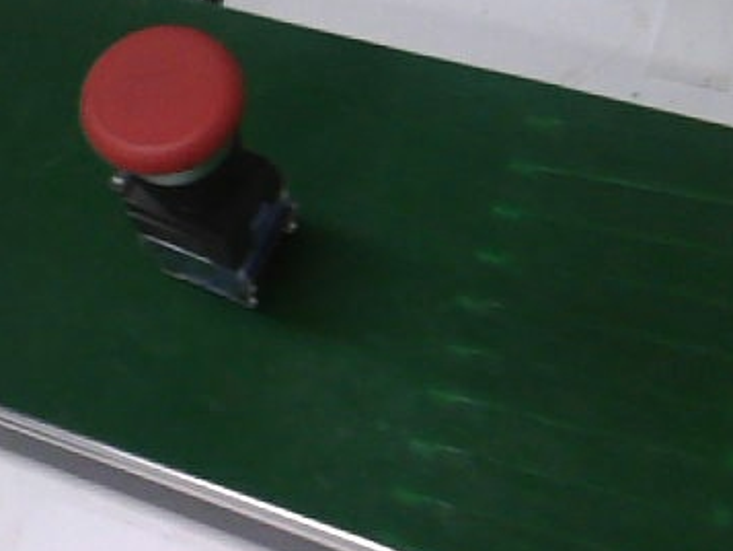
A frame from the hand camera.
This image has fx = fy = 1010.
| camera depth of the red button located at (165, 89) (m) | 0.218 |
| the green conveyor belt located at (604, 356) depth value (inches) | 10.7 |
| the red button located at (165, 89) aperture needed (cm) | 3.5 |
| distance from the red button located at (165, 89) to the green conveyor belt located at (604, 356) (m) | 0.134 |
